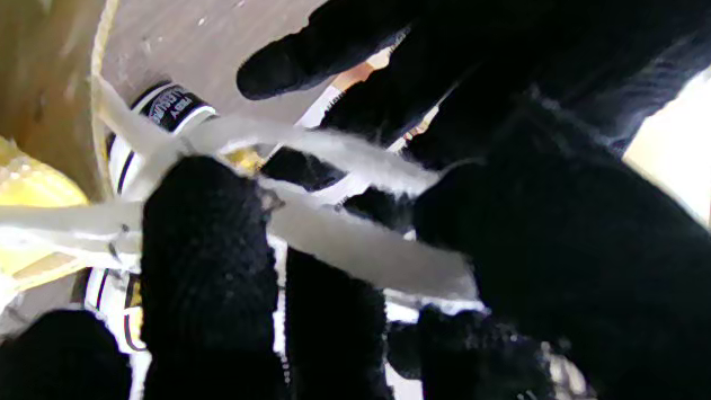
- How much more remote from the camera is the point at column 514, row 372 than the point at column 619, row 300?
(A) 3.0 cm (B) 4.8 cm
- B
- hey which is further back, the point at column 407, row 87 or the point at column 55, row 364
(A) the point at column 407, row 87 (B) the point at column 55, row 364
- A
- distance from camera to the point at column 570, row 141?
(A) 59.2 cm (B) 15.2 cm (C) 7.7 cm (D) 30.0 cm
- C
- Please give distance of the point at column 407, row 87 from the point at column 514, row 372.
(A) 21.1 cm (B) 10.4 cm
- B
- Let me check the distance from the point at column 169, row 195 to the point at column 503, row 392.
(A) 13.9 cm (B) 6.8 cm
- B
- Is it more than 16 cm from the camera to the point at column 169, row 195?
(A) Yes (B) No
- B
